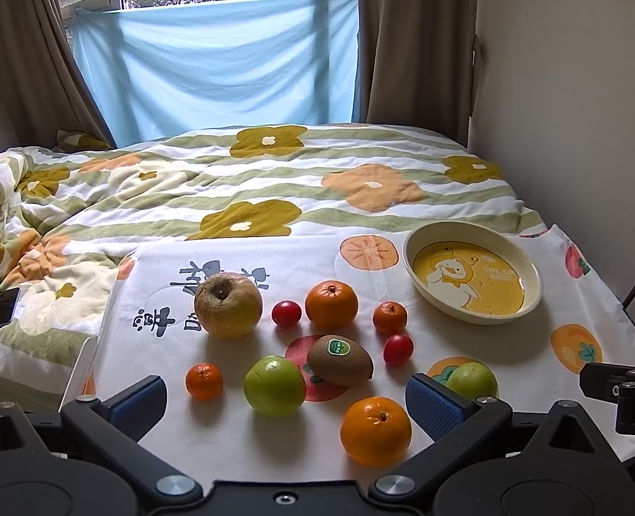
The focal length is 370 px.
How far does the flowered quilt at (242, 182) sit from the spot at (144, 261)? About 62.5 cm
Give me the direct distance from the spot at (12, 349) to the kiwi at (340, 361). About 69.9 cm
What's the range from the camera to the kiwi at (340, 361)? About 33.9 cm
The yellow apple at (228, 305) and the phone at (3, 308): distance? About 71.8 cm
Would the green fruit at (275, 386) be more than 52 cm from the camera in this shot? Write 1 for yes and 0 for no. 0
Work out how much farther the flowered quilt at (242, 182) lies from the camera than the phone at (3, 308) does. About 43.5 cm
